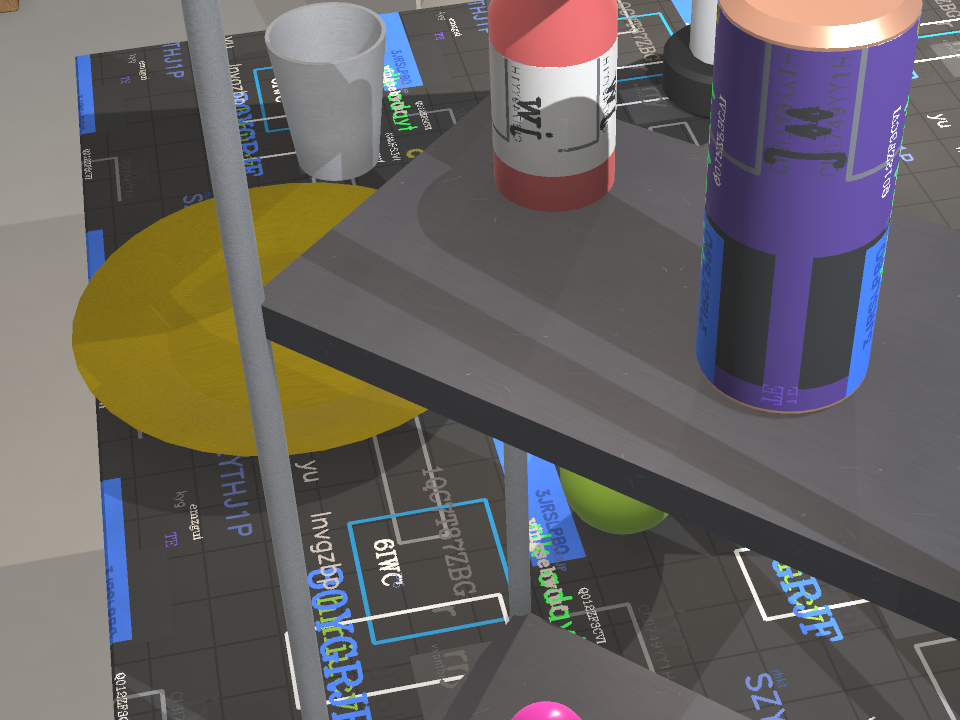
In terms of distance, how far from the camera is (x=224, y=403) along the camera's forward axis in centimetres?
101.2

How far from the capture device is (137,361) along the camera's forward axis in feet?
3.394

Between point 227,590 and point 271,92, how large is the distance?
1.596ft

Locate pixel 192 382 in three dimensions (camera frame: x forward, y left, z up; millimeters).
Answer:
(1028, 172, -13)

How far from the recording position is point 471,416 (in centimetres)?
54.0

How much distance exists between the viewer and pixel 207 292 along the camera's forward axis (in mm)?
1092

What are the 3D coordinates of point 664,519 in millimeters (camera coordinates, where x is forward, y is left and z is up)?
(936, -100, -87)

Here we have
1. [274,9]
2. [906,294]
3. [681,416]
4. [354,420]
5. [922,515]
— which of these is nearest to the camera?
[922,515]

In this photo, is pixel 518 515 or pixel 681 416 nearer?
pixel 681 416

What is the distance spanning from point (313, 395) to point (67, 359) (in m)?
1.539

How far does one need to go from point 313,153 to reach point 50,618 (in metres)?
1.120

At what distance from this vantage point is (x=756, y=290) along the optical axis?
490 millimetres

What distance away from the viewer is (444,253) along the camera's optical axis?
0.588 m

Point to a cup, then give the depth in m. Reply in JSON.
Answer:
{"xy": [331, 91], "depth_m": 1.128}

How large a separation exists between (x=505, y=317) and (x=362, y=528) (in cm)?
39.9

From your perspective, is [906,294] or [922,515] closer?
[922,515]

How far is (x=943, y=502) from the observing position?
49.2cm

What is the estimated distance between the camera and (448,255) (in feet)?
1.926
